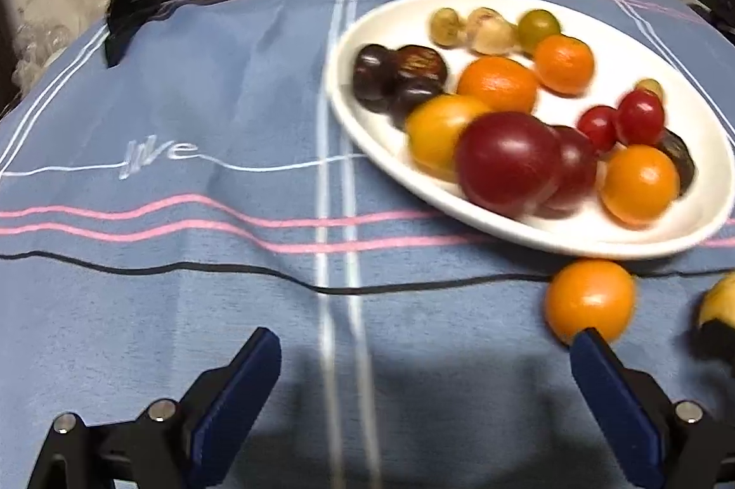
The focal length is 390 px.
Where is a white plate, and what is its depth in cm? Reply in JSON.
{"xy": [394, 25], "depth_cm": 24.5}
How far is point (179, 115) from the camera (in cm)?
21.0
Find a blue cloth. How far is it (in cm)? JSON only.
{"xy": [425, 479], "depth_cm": 11.3}
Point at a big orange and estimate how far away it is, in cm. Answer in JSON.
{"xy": [507, 85], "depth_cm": 18.0}
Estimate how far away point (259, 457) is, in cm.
11.1
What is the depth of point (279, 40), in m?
0.264
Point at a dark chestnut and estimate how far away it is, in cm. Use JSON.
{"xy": [411, 94], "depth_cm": 18.6}
